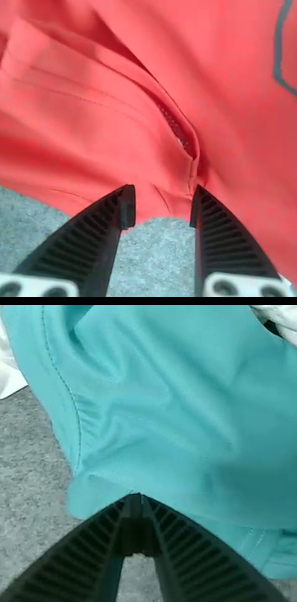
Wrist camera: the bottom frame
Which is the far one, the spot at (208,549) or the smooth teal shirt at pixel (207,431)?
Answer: The smooth teal shirt at pixel (207,431)
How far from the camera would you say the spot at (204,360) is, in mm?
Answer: Roughly 171 mm
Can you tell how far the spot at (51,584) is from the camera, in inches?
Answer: Roughly 3.5 in
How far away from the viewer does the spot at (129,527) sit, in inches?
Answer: Roughly 4.6 in
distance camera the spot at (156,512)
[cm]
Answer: Roughly 12.0 cm
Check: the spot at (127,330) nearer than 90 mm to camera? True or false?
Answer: False
